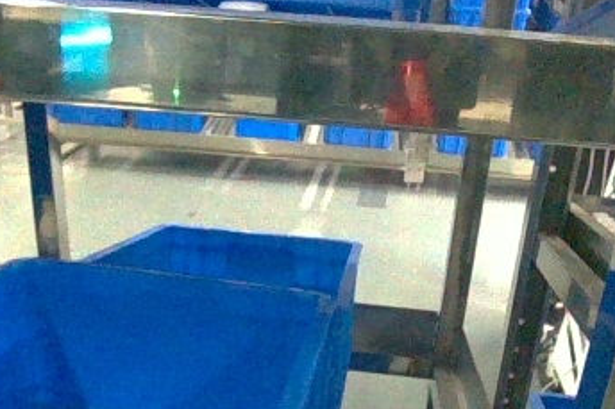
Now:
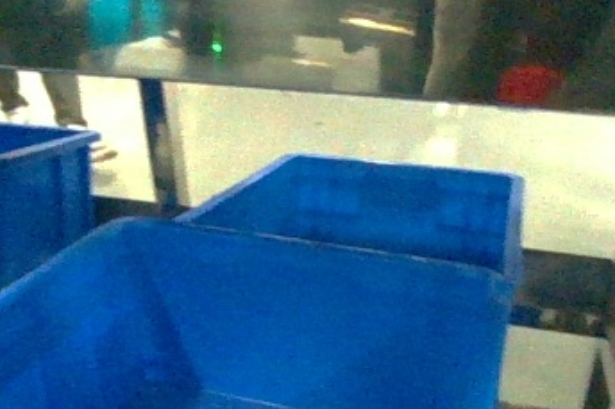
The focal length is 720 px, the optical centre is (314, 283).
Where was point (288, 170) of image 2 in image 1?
[163, 238]
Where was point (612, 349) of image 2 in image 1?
[438, 386]
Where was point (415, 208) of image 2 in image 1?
[273, 270]
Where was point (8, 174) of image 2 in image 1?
out of view
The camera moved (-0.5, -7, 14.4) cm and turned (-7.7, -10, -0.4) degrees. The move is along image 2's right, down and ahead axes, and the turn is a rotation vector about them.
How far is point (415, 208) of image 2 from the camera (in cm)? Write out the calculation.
Same point in image 1: (273, 270)
Lens distortion: small
Corrected for the turn = (273, 270) rotated by (7.7, 10, 0.4) degrees = (400, 172)
Disparity in y = 172 - 208 = -36 px
Pixels from centre = 172 - 283 = -111 px
Depth = (focal length × move down - pixels from centre × move ahead) / disparity = (720 × (-7) - (-111) × 14.4) / (-36) = (-5040 - (-1598.4)) / (-36) = -3441.6 / (-36) = 95.6 cm
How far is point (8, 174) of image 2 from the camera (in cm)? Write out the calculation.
Same point in image 1: out of view, so can't triangulate
Depth by eye ≈ 90.9 cm
